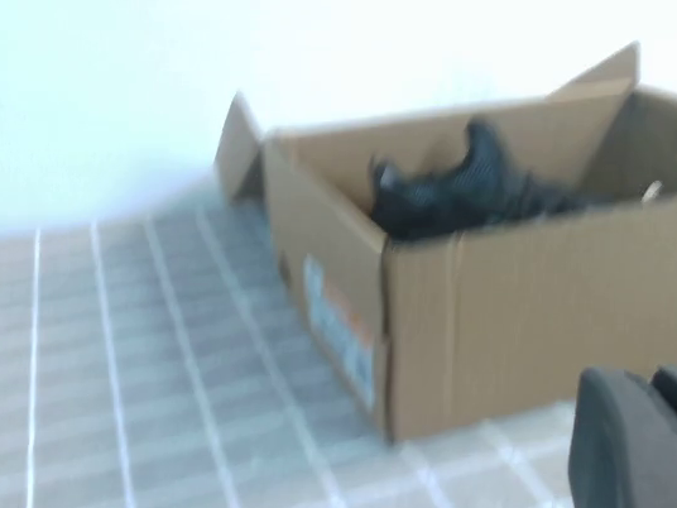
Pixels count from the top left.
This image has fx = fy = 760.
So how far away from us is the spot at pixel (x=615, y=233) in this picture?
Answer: 40.8 cm from the camera.
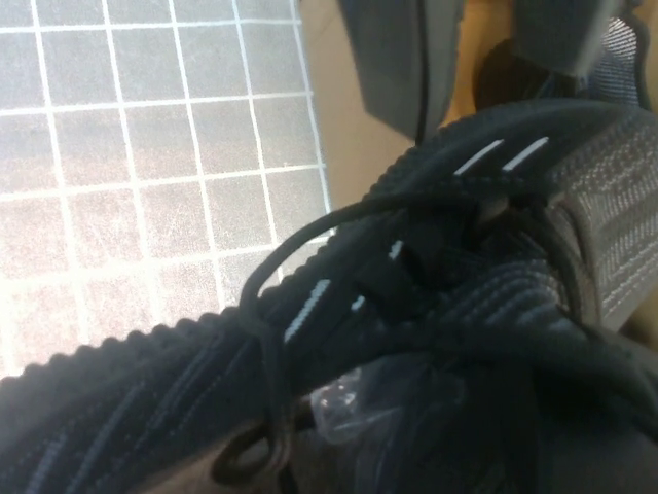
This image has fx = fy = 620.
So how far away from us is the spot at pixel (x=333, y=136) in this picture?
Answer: 37.9 cm from the camera.
